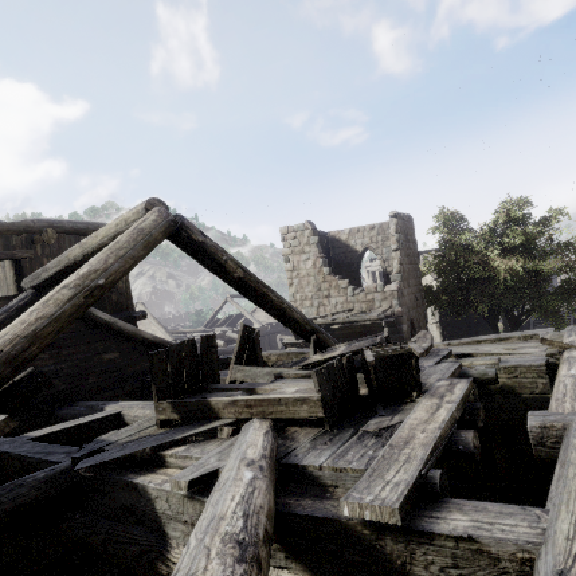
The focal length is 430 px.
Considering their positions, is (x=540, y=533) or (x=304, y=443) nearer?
(x=540, y=533)

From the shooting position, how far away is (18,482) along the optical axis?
14.3ft

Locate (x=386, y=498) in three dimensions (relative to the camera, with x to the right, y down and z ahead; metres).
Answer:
(0.59, 1.26, 2.60)

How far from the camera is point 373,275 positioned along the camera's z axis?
142 ft

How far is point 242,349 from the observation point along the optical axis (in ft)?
22.0

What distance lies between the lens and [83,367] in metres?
9.89

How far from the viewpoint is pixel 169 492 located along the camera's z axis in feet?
12.4

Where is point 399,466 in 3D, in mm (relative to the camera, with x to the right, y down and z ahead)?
(775, 1226, 2972)

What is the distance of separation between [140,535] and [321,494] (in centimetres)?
187

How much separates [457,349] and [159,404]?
221 inches

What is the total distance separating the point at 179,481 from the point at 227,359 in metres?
8.85

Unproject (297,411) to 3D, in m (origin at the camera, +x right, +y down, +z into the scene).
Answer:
(0.10, 1.19, 4.19)

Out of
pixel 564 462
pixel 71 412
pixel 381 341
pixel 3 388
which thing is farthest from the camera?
pixel 71 412

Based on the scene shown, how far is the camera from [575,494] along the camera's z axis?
8.08 ft

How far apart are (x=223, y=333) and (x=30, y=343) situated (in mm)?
30239

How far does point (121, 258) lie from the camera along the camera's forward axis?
5.56 metres

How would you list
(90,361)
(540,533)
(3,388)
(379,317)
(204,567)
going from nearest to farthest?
1. (204,567)
2. (540,533)
3. (3,388)
4. (90,361)
5. (379,317)

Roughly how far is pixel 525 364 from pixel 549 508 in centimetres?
364

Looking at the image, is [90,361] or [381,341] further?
[90,361]

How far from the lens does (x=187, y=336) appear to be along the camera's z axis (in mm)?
37584

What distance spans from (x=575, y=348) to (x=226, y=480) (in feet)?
18.1

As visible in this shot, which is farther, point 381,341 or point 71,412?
point 71,412

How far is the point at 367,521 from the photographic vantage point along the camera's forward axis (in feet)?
8.87
